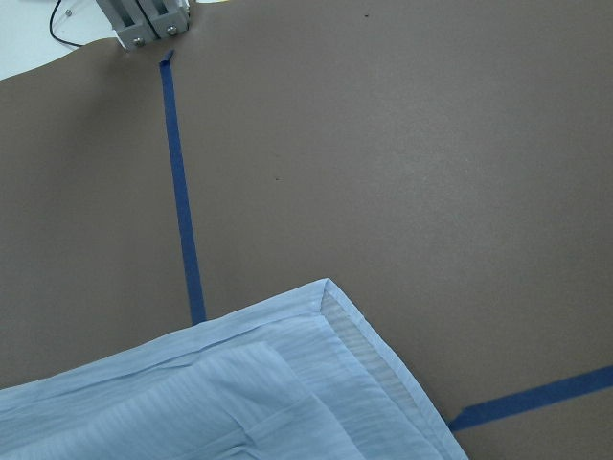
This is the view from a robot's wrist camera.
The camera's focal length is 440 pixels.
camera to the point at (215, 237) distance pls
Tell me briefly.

Around 31.9 centimetres.

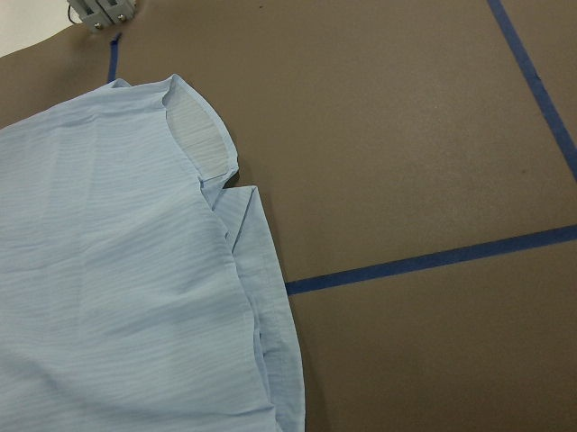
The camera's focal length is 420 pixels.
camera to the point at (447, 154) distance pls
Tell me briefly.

Around 32.2 centimetres.

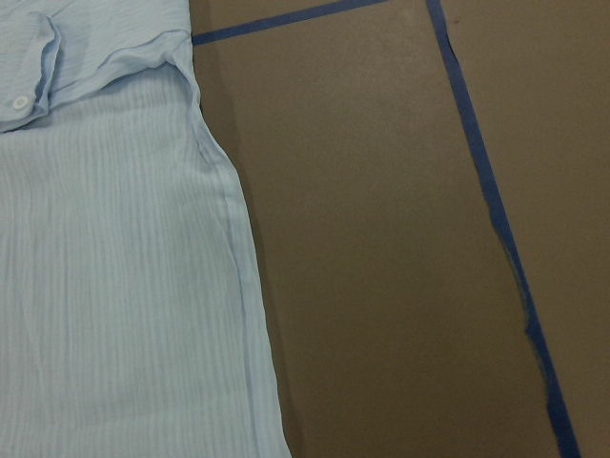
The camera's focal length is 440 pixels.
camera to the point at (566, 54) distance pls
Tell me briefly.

Around 29.6 centimetres.

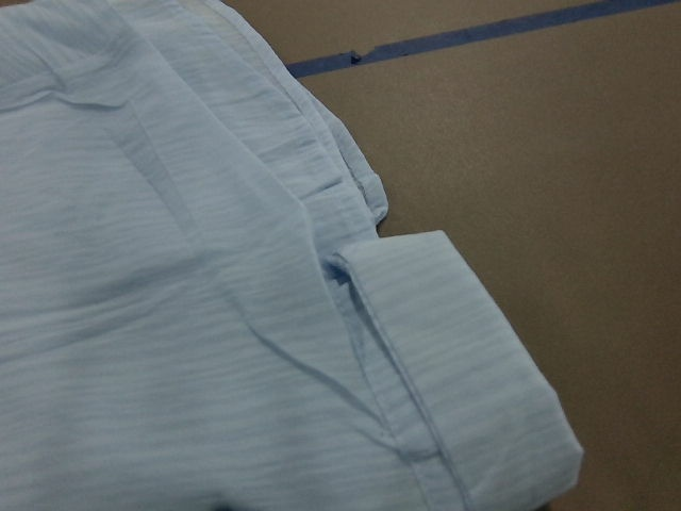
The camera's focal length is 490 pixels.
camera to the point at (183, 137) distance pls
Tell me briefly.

Around 22.1 centimetres.

